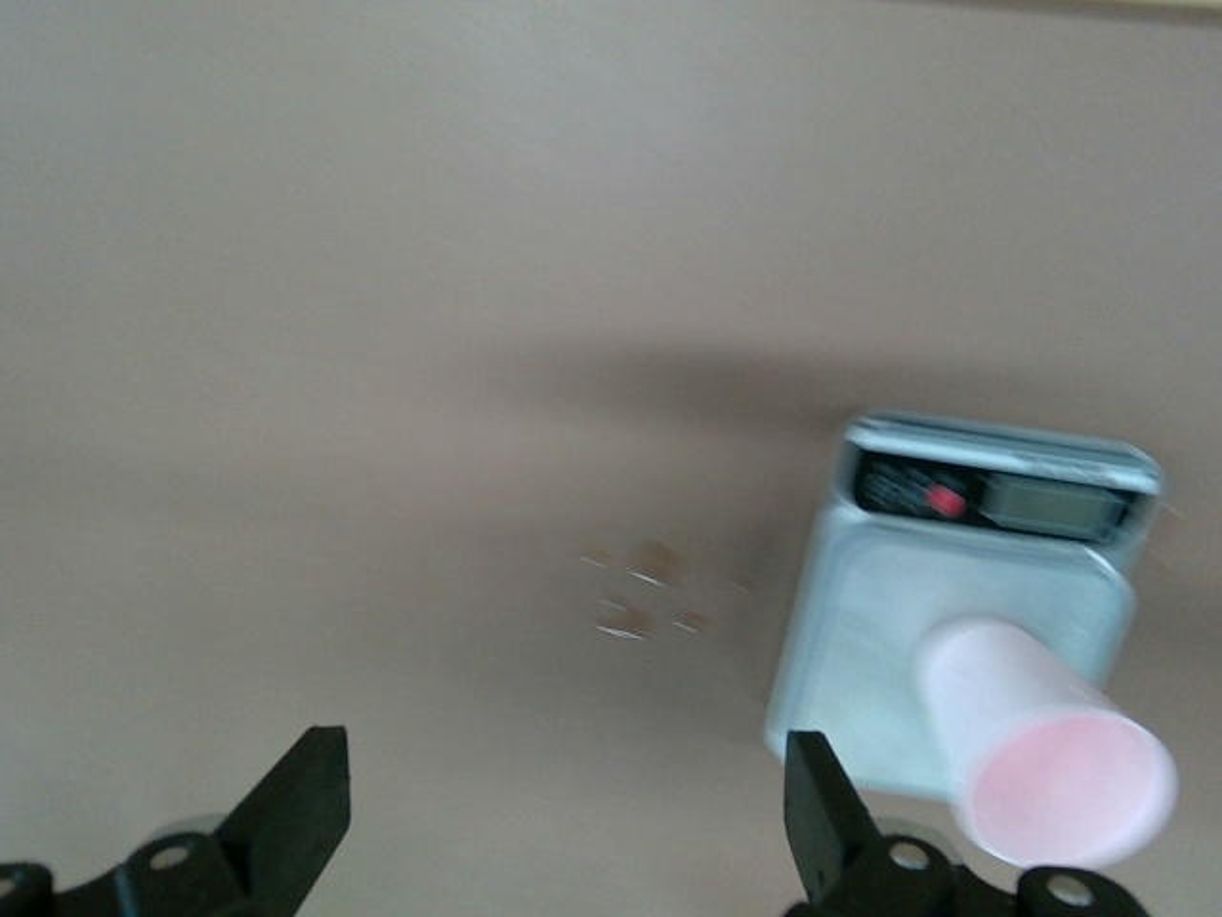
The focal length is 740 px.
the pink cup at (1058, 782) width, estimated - 7.4 cm
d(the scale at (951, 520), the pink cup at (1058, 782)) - 11.7 cm
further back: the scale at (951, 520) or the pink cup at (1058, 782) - the scale
